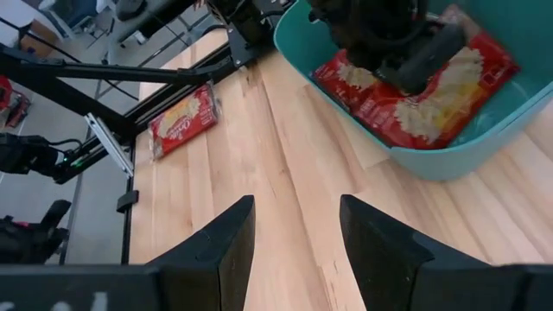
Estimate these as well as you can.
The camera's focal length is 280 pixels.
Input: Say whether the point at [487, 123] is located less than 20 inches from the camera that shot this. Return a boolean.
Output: true
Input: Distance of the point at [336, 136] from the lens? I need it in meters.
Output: The point at [336, 136] sits about 0.387 meters away.
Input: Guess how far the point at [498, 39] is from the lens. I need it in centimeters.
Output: About 29.2 centimeters from the camera.
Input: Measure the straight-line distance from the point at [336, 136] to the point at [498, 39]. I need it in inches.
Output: I get 7.9 inches.
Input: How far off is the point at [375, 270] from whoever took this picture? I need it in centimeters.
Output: I'd estimate 7.8 centimeters.
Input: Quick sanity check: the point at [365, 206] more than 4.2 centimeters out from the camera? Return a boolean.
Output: true
